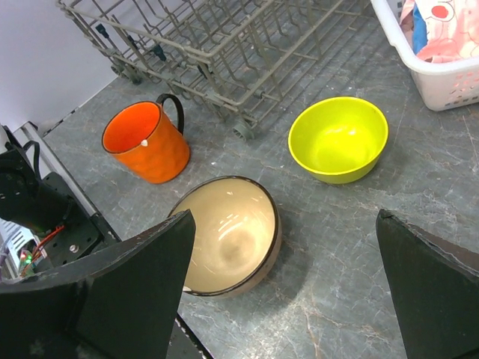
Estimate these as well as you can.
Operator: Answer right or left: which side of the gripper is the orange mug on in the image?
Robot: Left.
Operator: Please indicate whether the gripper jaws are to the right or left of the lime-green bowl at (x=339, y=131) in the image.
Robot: Left.
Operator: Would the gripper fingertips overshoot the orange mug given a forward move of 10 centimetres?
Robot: No.
